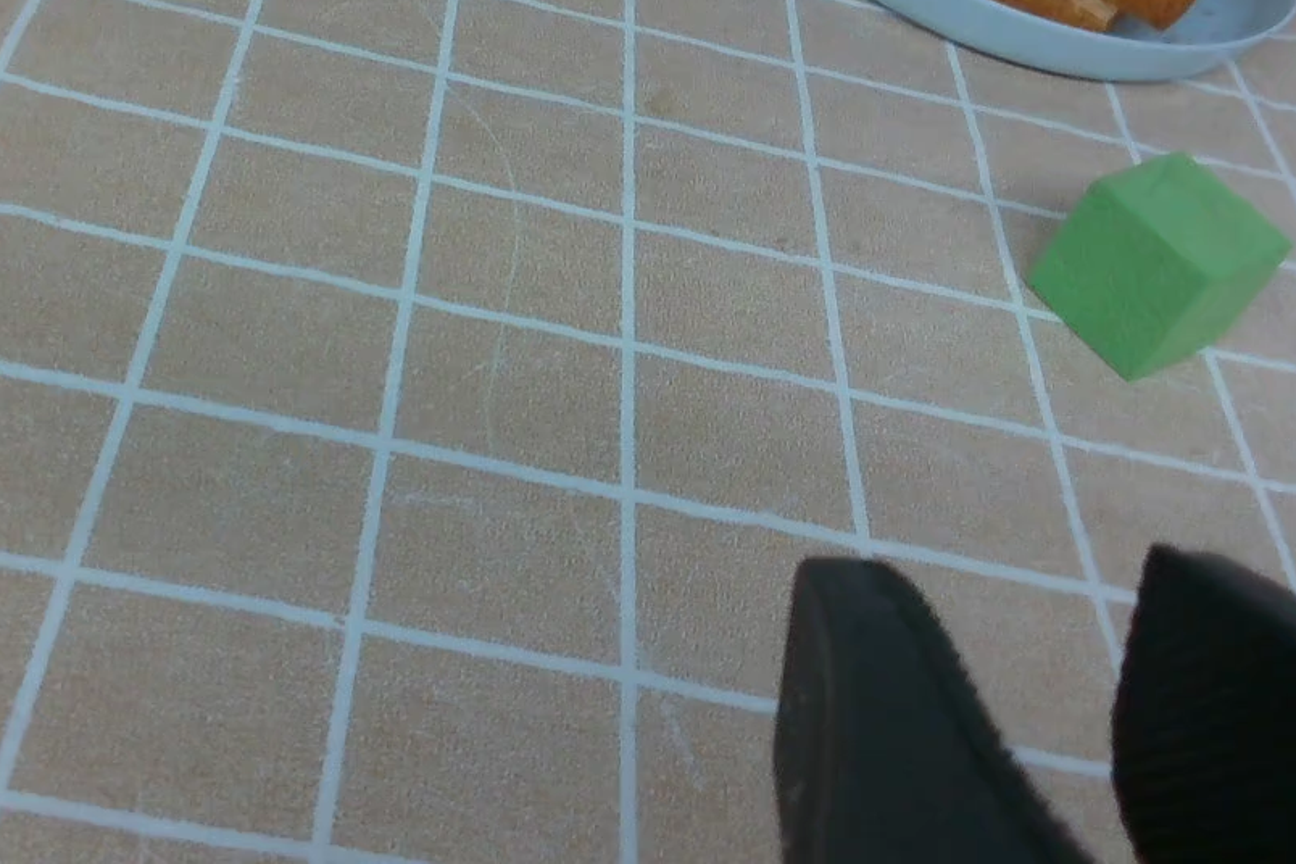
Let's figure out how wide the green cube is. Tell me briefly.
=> The green cube: about 4.6 centimetres.
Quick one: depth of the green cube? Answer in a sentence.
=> The green cube sits about 32.2 centimetres away.
